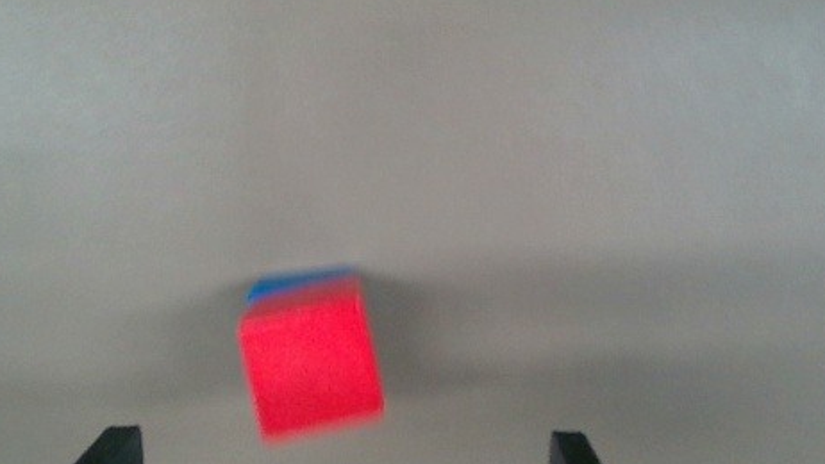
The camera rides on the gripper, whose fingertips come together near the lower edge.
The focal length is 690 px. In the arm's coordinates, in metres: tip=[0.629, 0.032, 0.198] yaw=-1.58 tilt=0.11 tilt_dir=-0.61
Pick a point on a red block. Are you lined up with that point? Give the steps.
Red block: at (311, 359)
Where the gripper would land: (351, 346)
Offset right in the picture: about -0.015 m
Offset up in the picture: about -0.005 m
Picture right, in the arm's axes = (cos(yaw), sin(yaw)) = (cos(-1.58), sin(-1.58)) = (-0.009, -1.000)
Picture up, in the arm's axes = (-sin(yaw), cos(yaw)) = (1.000, -0.009)
Move = offset right * picture right + offset up * picture up = -0.015 * (-0.009, -1.000) + (-0.005) * (1.000, -0.009) = (-0.005, 0.015) m
New position = tip + move = (0.629, 0.032) + (-0.005, 0.015) = (0.624, 0.047) m
Distance to move = sqrt((-0.005)^2 + 0.015^2) = 0.016 m
Lined up (within 0.02 m)? 0.016 < 0.02, so yes
